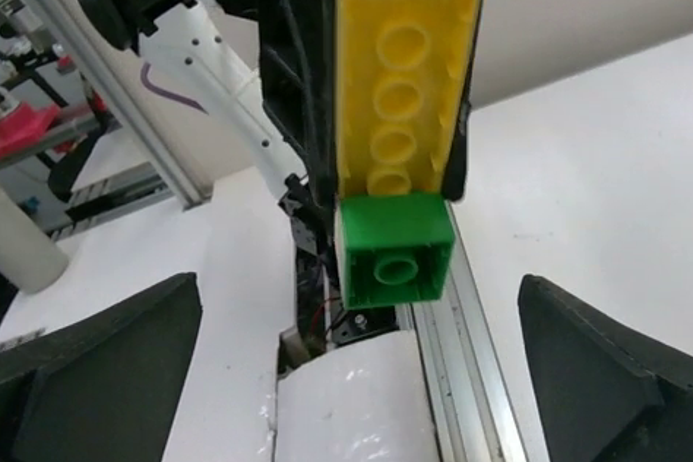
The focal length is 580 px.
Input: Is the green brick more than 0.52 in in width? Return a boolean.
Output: true
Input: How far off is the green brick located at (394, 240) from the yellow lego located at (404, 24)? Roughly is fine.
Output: Roughly 2 in.
